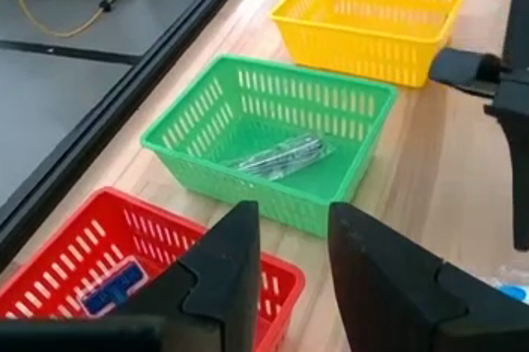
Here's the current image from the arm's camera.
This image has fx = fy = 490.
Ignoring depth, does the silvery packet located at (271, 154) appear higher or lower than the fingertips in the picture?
higher
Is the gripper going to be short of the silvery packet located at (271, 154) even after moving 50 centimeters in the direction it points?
no
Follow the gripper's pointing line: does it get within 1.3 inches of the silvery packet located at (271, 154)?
no
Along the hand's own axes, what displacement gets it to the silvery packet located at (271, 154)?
right 0.4 centimeters; down 8.0 centimeters; forward 25.1 centimeters
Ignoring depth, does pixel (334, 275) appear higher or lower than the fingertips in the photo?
lower
